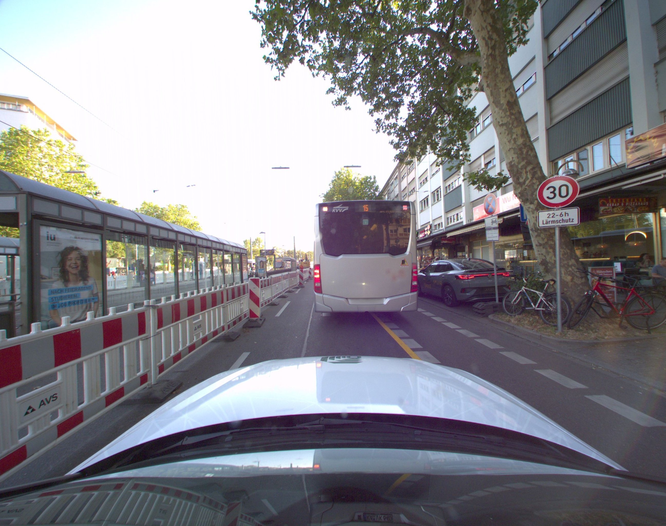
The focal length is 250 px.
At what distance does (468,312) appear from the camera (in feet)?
24.0

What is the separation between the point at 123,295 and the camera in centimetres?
262

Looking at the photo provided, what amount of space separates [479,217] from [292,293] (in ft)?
36.7

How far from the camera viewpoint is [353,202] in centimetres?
599

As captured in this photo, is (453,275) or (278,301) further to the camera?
(278,301)

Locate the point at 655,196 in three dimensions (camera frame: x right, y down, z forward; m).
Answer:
(10.00, -2.02, 7.83)

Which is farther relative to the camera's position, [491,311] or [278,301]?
[278,301]

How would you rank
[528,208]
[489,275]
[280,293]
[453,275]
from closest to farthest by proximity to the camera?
[528,208] < [489,275] < [453,275] < [280,293]

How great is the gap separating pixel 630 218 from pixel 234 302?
1576 cm

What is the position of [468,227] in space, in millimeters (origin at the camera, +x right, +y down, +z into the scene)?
(7782, -1972, 14802)

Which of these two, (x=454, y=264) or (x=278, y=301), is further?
(x=278, y=301)

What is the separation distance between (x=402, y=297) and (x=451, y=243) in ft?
58.8

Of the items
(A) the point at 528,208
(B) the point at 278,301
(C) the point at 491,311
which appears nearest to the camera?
(A) the point at 528,208

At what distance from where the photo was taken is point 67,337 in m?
4.42

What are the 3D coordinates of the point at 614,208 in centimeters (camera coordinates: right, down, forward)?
(867, -165, 781)

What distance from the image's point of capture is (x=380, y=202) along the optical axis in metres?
5.87

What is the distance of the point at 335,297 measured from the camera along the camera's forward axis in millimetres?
5878

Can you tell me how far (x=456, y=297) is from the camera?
26.0 ft

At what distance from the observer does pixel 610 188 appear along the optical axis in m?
7.28

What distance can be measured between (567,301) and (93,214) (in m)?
9.63

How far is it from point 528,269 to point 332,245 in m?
4.86

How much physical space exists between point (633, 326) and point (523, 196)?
124 inches

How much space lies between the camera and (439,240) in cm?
2368
